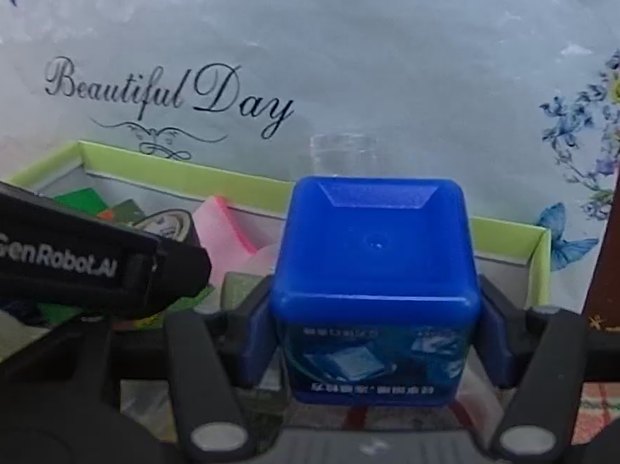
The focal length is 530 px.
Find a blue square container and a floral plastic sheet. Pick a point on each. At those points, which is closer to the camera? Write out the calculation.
Blue square container: at (372, 299), depth ≈ 11.4 cm
Floral plastic sheet: at (208, 12), depth ≈ 24.2 cm
Comparison: 11.4 < 24.2
Closer to the camera: blue square container
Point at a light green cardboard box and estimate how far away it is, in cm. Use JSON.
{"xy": [510, 254], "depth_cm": 23.8}
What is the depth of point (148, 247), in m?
0.108
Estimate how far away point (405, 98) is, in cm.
23.4
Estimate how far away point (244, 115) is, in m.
0.256
